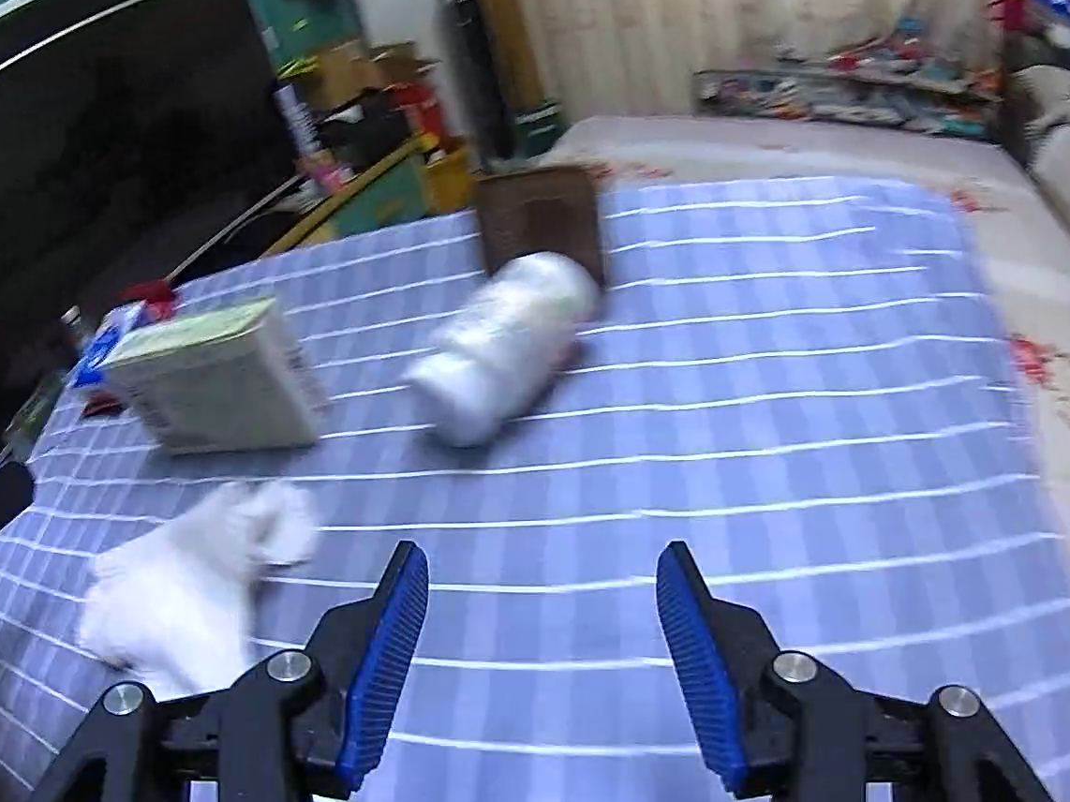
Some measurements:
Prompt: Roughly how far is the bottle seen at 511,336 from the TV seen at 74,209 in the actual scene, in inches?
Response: 61.1 inches

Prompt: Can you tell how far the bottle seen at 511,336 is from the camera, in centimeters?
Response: 22.7 centimeters

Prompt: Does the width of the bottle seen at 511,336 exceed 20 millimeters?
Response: yes

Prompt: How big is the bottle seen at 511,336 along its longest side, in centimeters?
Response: 9.3 centimeters

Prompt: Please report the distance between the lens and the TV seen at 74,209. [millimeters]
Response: 1065 millimeters

